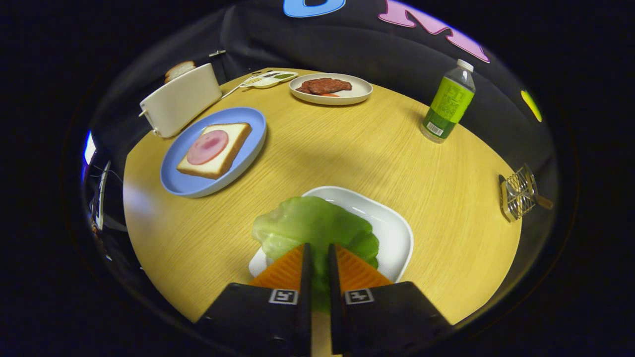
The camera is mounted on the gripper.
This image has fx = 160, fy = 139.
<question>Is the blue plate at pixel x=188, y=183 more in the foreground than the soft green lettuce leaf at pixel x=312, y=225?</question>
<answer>No</answer>
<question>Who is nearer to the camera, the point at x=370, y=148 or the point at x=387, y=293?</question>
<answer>point at x=387, y=293</answer>
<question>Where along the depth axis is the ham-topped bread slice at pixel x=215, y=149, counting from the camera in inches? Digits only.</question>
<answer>7.8</answer>
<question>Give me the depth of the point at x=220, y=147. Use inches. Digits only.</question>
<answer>8.0</answer>
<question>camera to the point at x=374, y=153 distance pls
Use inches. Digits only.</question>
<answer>9.0</answer>
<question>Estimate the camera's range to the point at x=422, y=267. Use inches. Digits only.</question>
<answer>5.3</answer>
